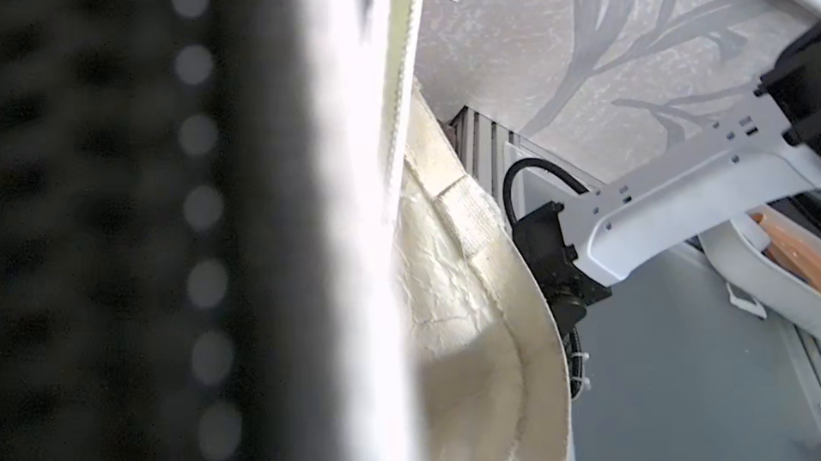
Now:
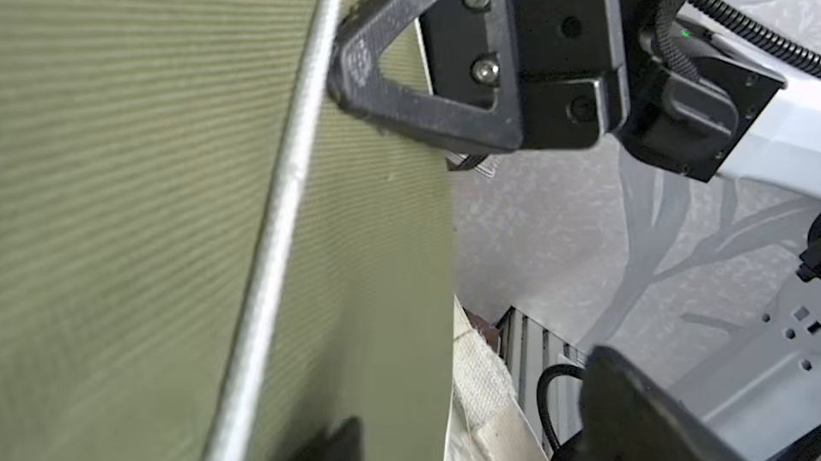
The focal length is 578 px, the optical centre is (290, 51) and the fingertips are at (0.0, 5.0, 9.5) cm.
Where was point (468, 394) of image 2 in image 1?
[463, 233]
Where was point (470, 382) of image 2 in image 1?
[466, 221]
